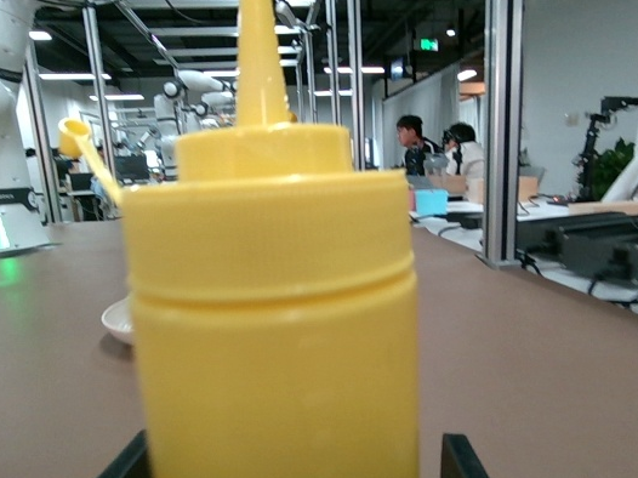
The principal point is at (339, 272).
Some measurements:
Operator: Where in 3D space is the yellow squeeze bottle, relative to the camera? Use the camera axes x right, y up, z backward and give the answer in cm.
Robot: (-1.1, -0.1, -7.9)
